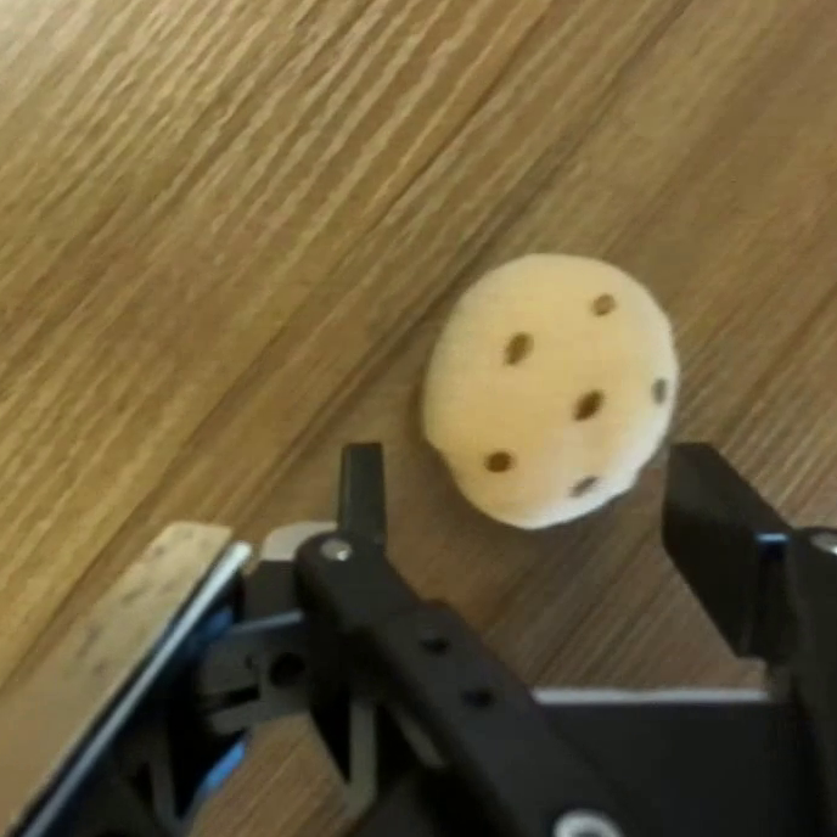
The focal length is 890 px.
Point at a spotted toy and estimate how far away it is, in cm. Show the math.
Pixel: (554, 386)
Opposite edges: (477, 509), (621, 269)
Apparent size = sqrt((621 - 477)^2 + (509 - 269)^2) = 280 px
Actual size ≈ 5.5 cm
Distance = focal length * actual size / apparent size = 890 * 5.5 / 280 = 17.5 cm
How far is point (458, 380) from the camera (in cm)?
17.5
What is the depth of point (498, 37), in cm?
17.8
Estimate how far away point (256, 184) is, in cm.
17.4
